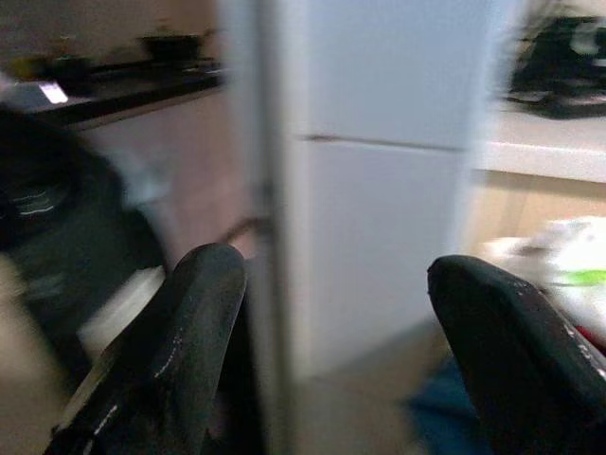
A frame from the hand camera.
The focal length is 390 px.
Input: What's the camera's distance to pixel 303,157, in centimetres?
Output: 29 cm.
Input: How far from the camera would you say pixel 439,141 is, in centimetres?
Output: 26 cm.
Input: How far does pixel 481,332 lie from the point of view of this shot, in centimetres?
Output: 8 cm.
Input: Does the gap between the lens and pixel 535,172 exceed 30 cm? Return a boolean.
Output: True
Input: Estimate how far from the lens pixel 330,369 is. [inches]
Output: 16 in.
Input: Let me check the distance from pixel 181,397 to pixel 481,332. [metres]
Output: 0.06 m.
